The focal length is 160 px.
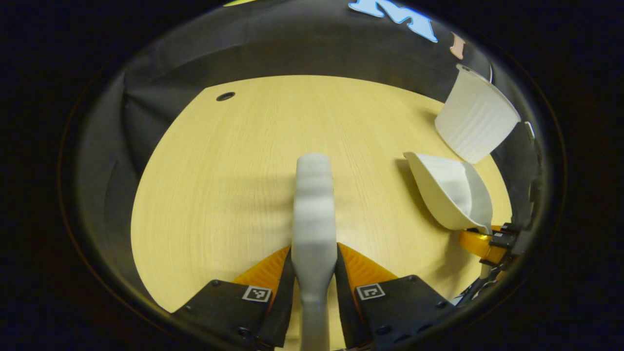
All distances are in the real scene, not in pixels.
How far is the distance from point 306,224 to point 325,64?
55.0cm

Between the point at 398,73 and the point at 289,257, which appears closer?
the point at 289,257

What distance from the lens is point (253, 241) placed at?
0.189 meters

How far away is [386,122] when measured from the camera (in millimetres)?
342

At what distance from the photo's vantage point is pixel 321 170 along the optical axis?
0.149 meters

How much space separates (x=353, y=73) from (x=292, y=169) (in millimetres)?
492

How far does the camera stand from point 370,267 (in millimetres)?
95

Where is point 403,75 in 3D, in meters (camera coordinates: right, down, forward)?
(0.367, -0.459, 0.406)

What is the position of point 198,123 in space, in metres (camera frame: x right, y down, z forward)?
(-0.292, -0.156, 0.297)

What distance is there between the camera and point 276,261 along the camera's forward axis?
0.358 ft

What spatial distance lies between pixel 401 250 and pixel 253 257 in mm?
227

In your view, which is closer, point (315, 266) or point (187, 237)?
point (315, 266)

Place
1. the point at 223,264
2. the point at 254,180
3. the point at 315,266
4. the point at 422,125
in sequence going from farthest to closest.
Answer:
1. the point at 422,125
2. the point at 254,180
3. the point at 223,264
4. the point at 315,266

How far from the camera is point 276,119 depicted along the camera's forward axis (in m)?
0.312

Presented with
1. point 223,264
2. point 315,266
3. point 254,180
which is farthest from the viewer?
point 254,180

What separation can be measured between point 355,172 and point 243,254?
9.14 inches

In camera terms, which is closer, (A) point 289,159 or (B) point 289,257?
(B) point 289,257

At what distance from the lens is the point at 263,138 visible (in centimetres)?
28.2

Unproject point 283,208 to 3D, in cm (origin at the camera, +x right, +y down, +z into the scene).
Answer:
(-4.1, 5.3, 22.0)

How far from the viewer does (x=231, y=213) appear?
8.11 inches

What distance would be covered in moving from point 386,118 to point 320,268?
1.339 ft

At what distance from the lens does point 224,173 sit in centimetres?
24.1

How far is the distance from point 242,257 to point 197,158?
230 mm
